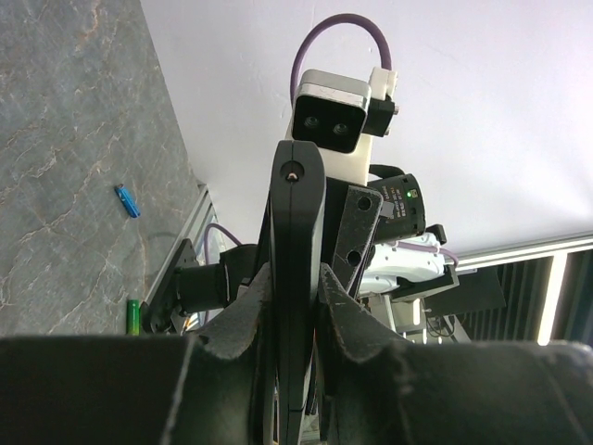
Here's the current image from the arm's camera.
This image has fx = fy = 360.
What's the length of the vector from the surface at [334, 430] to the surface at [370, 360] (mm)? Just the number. 39
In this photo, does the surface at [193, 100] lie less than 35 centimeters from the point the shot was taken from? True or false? False.
